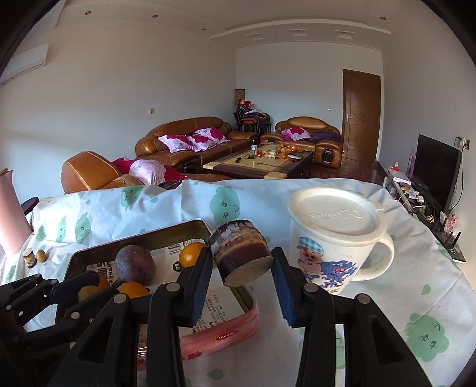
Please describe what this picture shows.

A black robotic gripper holds a dark brown, rounded object above a cloth-covered table with a divided box of assorted items and a large lidded white mug, with a living area of brown sofas in the background.

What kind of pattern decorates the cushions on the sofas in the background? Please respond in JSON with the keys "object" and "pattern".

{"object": "sofa cushions", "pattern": "pink and white print"}

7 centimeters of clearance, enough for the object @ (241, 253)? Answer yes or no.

Yes.

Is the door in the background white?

No, it is brown.

